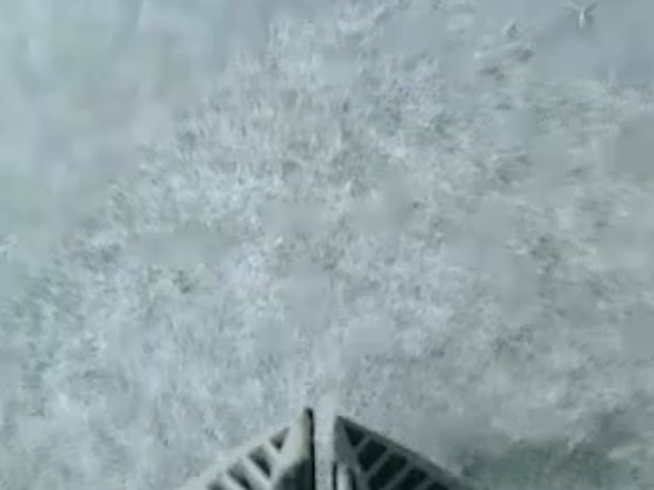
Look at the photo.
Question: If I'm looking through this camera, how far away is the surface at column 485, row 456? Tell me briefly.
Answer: Roughly 19.3cm.

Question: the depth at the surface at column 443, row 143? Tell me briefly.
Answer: Approximately 23.9cm.

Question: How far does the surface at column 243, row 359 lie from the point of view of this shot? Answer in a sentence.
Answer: It's about 20.7cm away.

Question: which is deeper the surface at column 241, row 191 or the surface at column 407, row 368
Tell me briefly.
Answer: Farther: the surface at column 241, row 191

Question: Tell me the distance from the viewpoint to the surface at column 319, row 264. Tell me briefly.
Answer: 22.0cm or so.

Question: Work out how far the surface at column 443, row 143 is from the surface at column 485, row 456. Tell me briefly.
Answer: ~9.0cm

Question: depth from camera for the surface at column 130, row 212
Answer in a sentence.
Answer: I'd estimate 23.4cm.

